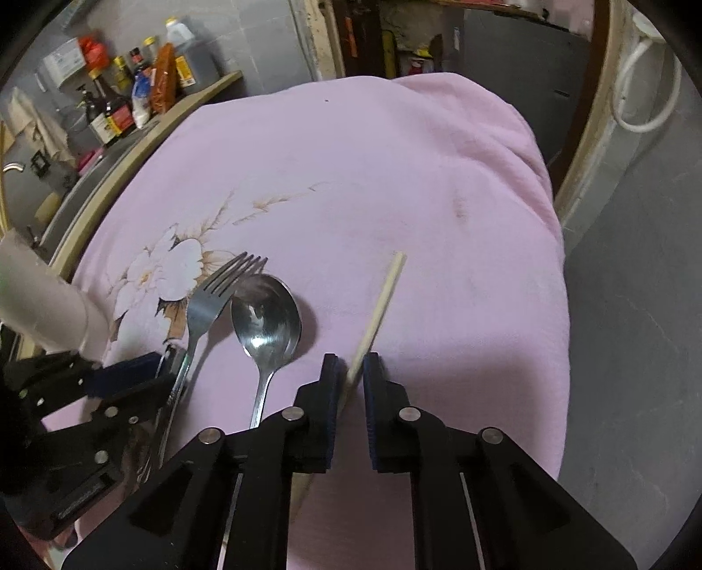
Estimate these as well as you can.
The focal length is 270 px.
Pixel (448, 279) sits 13 centimeters from the camera.
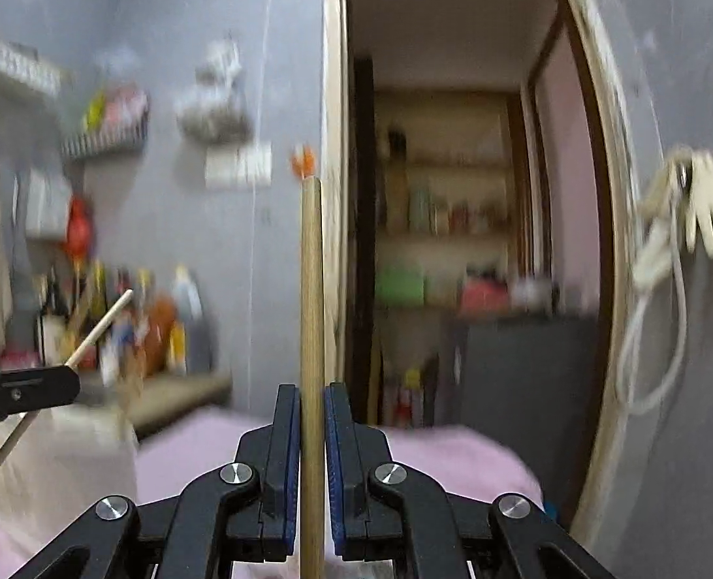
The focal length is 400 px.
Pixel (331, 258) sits 90 centimeters from the camera.
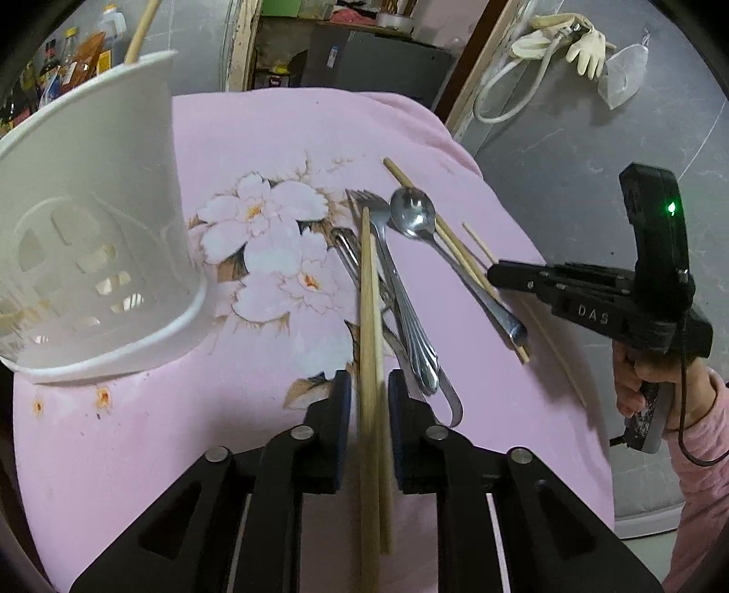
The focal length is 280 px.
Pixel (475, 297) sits 20 centimeters from the camera.
